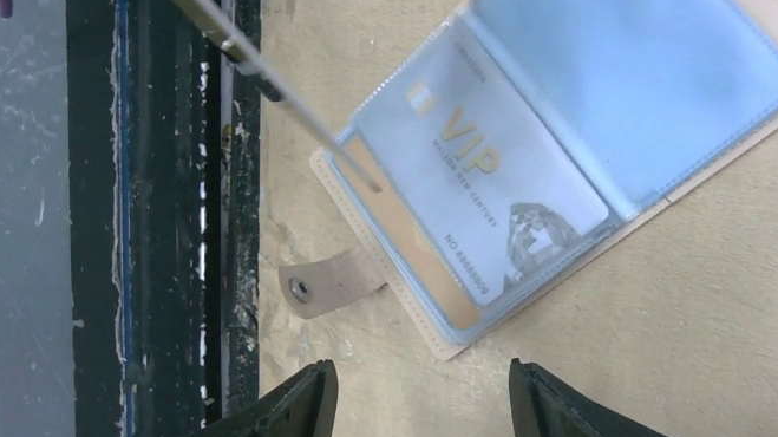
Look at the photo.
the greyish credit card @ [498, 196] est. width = 5.6 centimeters
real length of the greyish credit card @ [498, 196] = 9.0 centimeters
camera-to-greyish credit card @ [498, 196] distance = 17.7 centimeters
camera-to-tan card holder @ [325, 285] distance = 20.1 centimeters
